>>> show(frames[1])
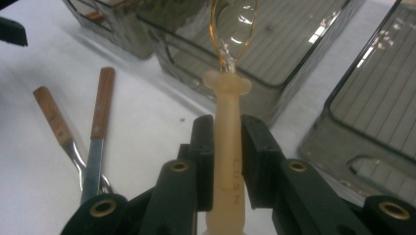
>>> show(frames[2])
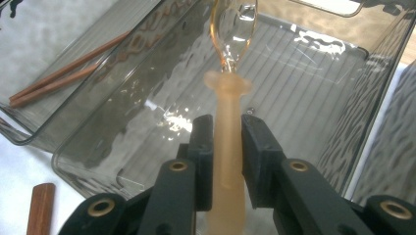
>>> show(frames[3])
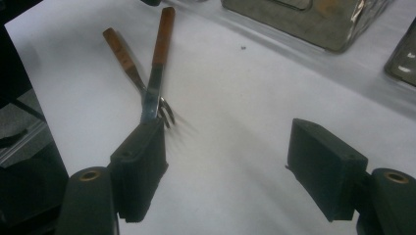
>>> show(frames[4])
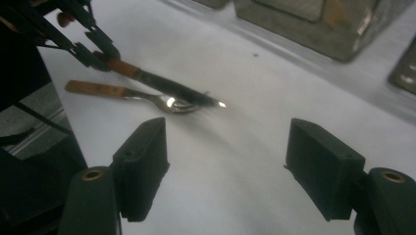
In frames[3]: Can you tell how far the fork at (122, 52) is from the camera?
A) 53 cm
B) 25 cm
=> B
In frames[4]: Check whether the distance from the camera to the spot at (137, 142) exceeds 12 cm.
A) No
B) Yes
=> A
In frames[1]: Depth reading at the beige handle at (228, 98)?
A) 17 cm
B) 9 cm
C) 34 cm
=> B
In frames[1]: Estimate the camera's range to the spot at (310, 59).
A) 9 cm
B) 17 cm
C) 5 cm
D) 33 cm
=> B
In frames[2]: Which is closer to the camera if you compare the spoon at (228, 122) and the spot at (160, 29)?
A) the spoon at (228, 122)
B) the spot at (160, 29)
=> A
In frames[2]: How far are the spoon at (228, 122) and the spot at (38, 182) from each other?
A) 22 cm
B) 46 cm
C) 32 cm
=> A
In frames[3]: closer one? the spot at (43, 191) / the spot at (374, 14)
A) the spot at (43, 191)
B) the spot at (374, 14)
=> B
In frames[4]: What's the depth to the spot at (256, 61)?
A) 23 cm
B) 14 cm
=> A
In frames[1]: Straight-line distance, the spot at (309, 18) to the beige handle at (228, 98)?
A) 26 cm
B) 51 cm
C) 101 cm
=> A
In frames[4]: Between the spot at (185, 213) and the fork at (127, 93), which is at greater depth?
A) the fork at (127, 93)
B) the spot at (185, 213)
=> A
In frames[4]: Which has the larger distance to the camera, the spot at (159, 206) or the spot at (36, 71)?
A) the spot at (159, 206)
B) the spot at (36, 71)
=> B
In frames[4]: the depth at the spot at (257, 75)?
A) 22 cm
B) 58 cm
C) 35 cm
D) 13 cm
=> A
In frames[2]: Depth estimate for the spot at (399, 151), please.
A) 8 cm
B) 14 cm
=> B
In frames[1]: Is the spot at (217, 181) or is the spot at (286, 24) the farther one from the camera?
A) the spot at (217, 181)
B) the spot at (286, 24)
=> B
